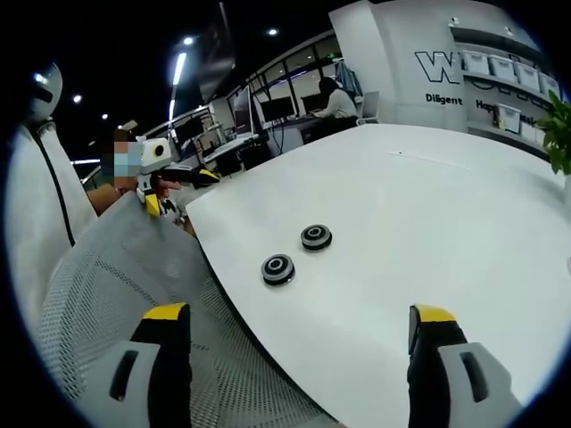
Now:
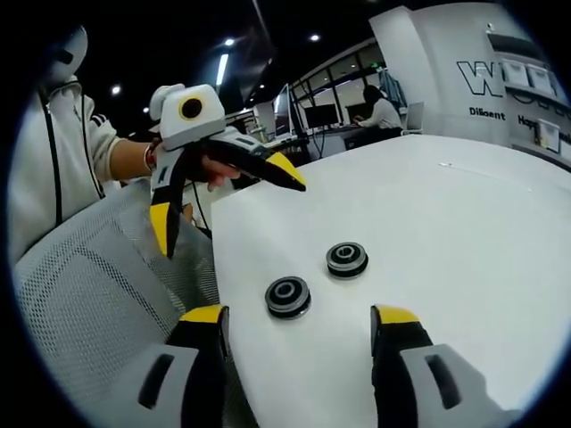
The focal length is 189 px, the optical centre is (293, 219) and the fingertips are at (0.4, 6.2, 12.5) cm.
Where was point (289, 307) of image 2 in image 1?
[280, 276]
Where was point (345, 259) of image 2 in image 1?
[315, 237]
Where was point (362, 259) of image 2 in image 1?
[327, 236]
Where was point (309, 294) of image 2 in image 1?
[293, 265]
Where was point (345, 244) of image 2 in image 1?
[314, 226]
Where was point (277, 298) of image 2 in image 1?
[271, 270]
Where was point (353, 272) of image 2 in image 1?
[321, 246]
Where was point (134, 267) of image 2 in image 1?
[138, 270]
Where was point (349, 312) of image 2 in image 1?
[324, 274]
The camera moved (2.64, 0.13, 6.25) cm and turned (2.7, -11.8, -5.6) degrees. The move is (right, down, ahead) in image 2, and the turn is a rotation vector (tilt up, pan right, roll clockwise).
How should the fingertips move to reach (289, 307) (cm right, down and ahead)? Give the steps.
In image 1: (280, 276)
Lens distortion: small
Corrected for the turn = (280, 276) rotated by (-2.7, 11.8, 5.6) degrees = (313, 286)
Parallax in x = 313 - 289 = 24 px
Pixels from centre = 313 - 293 = 20 px
Depth = (focal length * move right - pixels from centre * move ahead) / parallax = (189 * 2.64 - 20 * 6.25) / 24 = (498.96 - 125) / 24 = 373.96 / 24 = 15.6 cm
Right of the camera ~ -0.3 cm
Down from the camera ~ 7.9 cm
From the fingertips = (right, down, depth) - fingertips = (-0.3, 7.9, 15.6) - (0.4, 6.2, 12.5) = (-0.7, 1.7, 3.1) cm
Between the fingers? no
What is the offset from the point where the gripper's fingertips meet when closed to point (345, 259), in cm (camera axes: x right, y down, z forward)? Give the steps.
In image 1: (315, 237)
Lens distortion: small
Corrected for the turn = (315, 237) rotated by (-2.7, 11.8, 5.6) degrees = (354, 251)
Parallax in x = 354 - 345 = 9 px, too small to triangulate
Depth by eye ~ 18.2 cm
Right of the camera ~ 5.3 cm
Down from the camera ~ 4.1 cm
From the fingertips = (right, down, depth) - fingertips = (5.3, 4.1, 18.2) - (0.4, 6.2, 12.5) = (4.9, -2.1, 5.7) cm
Between the fingers? no
